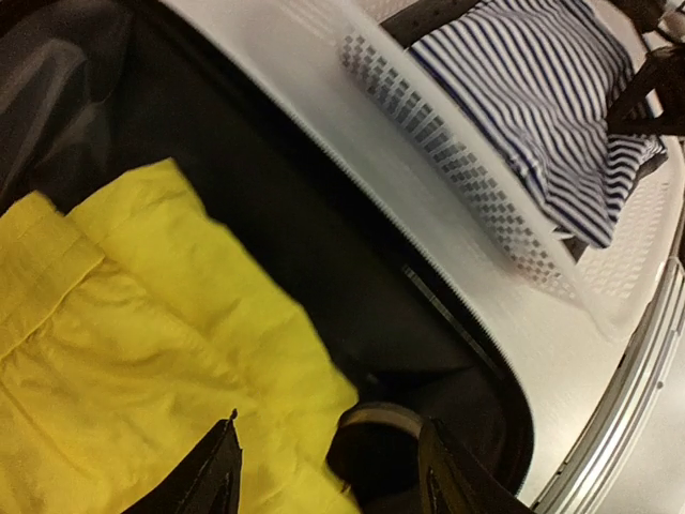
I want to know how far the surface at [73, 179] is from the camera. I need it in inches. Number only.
8.1
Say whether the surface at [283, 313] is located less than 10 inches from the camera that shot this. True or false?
True
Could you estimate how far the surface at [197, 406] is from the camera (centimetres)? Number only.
14.8
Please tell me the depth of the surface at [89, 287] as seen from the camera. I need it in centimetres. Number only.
13.3
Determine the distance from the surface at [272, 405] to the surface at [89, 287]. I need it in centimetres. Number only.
10.4
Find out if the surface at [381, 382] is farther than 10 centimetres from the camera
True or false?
True
